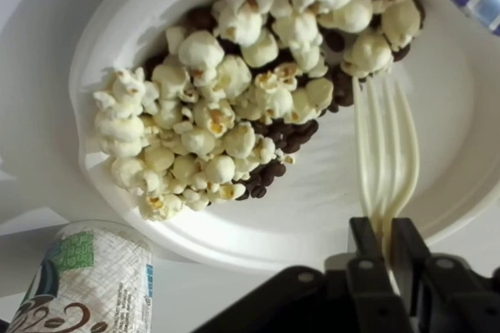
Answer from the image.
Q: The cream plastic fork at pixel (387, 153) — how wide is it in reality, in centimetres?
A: 2.4 centimetres
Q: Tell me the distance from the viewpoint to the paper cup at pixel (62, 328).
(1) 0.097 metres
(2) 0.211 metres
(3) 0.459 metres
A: (2) 0.211 metres
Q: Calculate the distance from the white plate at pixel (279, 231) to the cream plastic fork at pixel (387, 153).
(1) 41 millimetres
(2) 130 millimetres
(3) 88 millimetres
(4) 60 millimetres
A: (2) 130 millimetres
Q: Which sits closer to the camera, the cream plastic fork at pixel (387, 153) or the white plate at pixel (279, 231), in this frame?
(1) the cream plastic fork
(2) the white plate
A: (1) the cream plastic fork
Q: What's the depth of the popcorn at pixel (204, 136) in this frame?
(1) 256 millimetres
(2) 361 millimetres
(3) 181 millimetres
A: (3) 181 millimetres
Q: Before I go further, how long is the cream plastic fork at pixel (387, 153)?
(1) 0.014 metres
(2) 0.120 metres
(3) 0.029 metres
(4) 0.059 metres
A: (4) 0.059 metres
